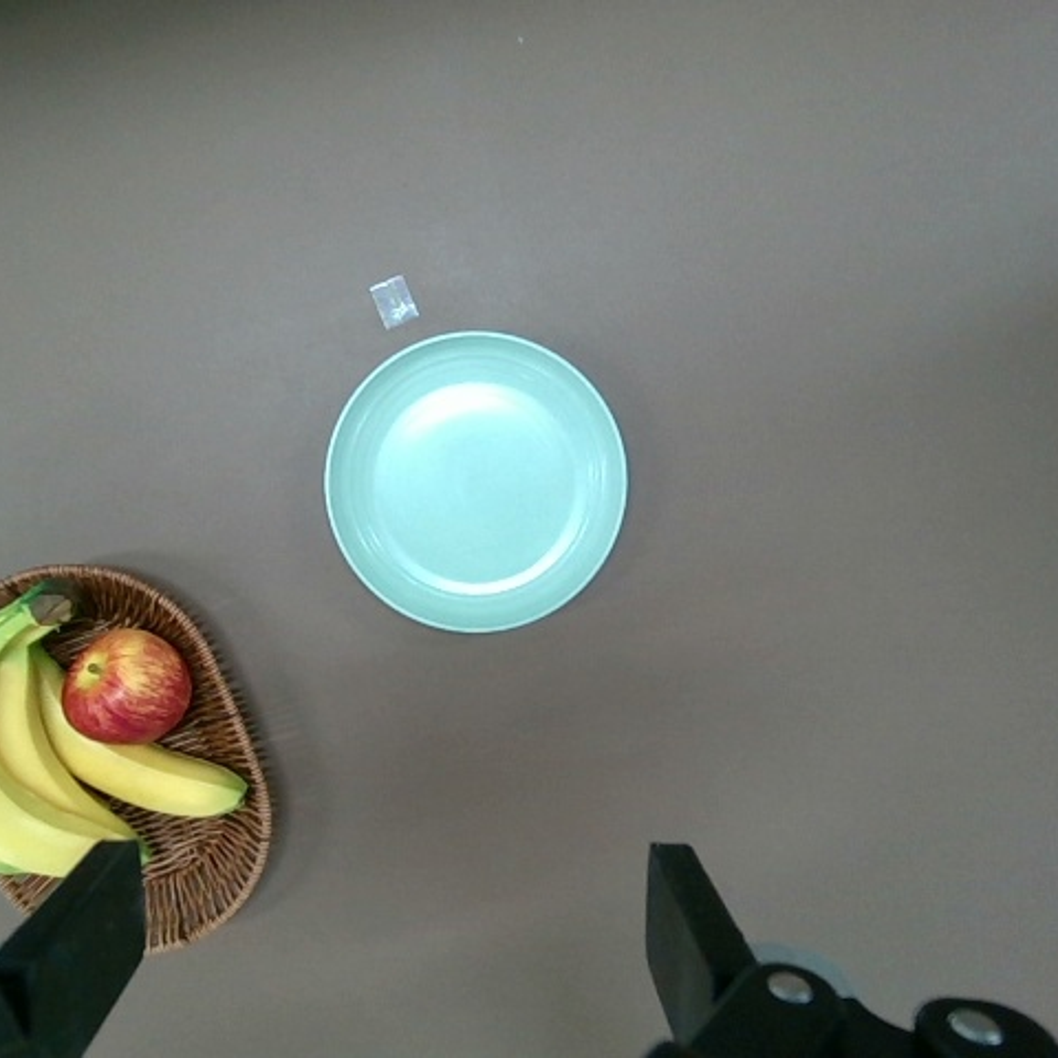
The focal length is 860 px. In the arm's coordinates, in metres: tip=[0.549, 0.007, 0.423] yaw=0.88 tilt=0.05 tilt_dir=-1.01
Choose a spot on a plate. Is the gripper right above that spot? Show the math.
Plate: pixel (477, 457)
Spot straight below the gripper: (447, 545)
Offset right in the picture ≈ 0.021 m
Offset up in the picture ≈ 0.059 m
Picture right, in the arm's axes = (cos(yaw), sin(yaw)) = (cos(0.88), sin(0.88)) = (0.637, 0.771)
Picture up, in the arm's axes = (-sin(yaw), cos(yaw)) = (-0.771, 0.637)
Move = offset right * picture right + offset up * picture up = 0.021 * (0.637, 0.771) + 0.059 * (-0.771, 0.637) = (-0.032, 0.054) m
Goal = tip + move = (0.549, 0.007) + (-0.032, 0.054) = (0.517, 0.061) m
Length of the move = sqrt((-0.032)^2 + 0.054^2) = 0.063 m
Lined up (within 0.02 m)? 0.063 >= 0.02, so no
